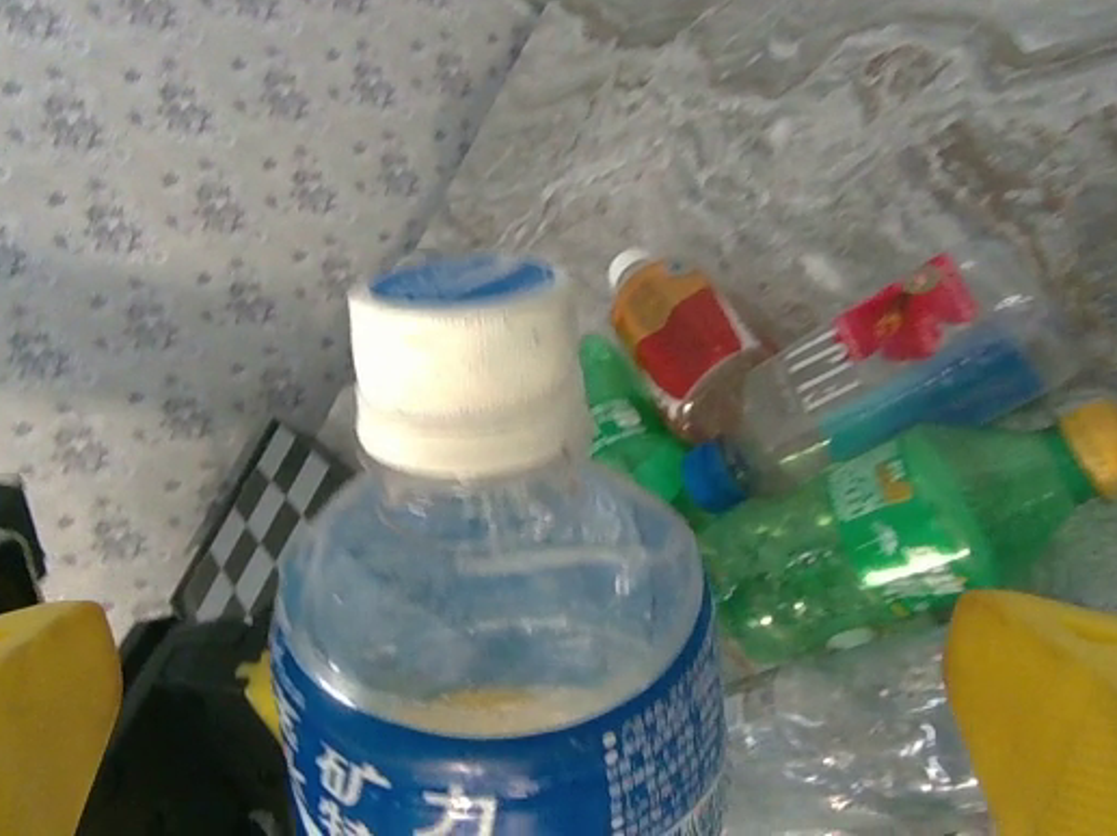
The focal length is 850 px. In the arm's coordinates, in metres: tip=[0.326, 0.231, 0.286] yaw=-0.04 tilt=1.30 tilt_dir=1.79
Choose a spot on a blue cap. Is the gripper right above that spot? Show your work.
Blue cap: pixel (720, 484)
Where the gripper would land: (653, 686)
Gap right in the image: about -0.094 m (measured in the arm's xy plane; from this camera angle, the point appears right of the landing spot)
Gap up in the image: about 0.160 m
Image right, in the arm's axes = (cos(yaw), sin(yaw)) = (cos(-0.04), sin(-0.04)) = (0.999, -0.040)
Image up, in the arm's axes = (-sin(yaw), cos(yaw)) = (0.040, 0.999)
Move = gap right * image right + gap up * image up = -0.094 * (0.999, -0.040) + 0.160 * (0.040, 0.999) = (-0.088, 0.164) m
New position = tip + move = (0.326, 0.231) + (-0.088, 0.164) = (0.238, 0.395) m
Length of the move = sqrt((-0.088)^2 + 0.164^2) = 0.186 m
Lined up (within 0.02 m)? 0.186 >= 0.02, so no
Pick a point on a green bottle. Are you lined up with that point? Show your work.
Green bottle: pixel (940, 513)
Where the gripper would land: (653, 686)
Gap right in the image: about -0.008 m (measured in the arm's xy plane; from this camera angle, the point appears right of the landing spot)
Gap up in the image: about 0.103 m
Image right, in the arm's axes = (cos(yaw), sin(yaw)) = (cos(-0.04), sin(-0.04)) = (0.999, -0.040)
Image up, in the arm's axes = (-sin(yaw), cos(yaw)) = (0.040, 0.999)
Move = gap right * image right + gap up * image up = -0.008 * (0.999, -0.040) + 0.103 * (0.040, 0.999) = (-0.004, 0.103) m
New position = tip + move = (0.326, 0.231) + (-0.004, 0.103) = (0.322, 0.334) m
Length of the move = sqrt((-0.004)^2 + 0.103^2) = 0.103 m
Lined up (within 0.02 m)? 0.103 >= 0.02, so no
